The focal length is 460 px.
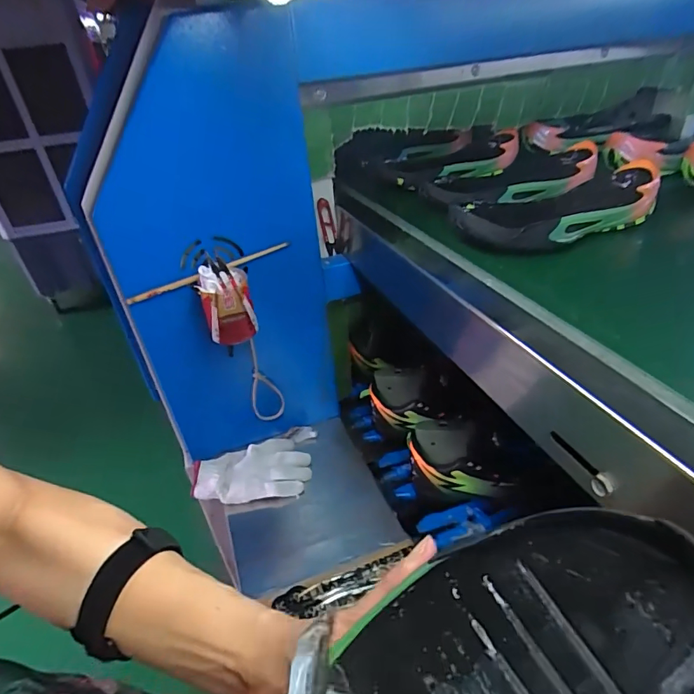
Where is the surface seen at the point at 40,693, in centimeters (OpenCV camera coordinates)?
(-20.5, 23.1, 30.8)

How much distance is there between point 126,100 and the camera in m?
0.70

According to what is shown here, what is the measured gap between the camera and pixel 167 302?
64.3cm

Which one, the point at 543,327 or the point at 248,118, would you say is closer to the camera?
the point at 543,327

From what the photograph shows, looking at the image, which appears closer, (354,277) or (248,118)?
(248,118)

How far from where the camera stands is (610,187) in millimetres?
573

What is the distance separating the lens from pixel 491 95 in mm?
698

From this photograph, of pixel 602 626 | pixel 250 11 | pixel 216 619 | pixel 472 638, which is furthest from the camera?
pixel 250 11

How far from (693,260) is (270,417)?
0.69 meters

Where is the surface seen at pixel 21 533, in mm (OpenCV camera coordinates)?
(-212, 121, 300)

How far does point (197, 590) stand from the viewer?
292 mm

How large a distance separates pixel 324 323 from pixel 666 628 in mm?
641

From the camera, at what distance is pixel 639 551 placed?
0.20 m

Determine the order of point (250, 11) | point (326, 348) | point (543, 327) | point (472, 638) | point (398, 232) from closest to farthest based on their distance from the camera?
point (472, 638) → point (543, 327) → point (250, 11) → point (398, 232) → point (326, 348)

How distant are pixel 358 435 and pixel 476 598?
64.0cm

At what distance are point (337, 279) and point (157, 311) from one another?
0.27 m

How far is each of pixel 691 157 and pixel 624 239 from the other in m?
0.19

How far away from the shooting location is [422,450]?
2.330 ft

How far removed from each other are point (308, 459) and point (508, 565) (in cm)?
56.2

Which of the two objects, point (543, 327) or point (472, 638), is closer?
point (472, 638)

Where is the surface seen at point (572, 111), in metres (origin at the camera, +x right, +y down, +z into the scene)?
(0.377, -0.394, 0.772)

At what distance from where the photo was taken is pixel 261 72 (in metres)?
0.53

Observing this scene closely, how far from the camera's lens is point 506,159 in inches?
30.09
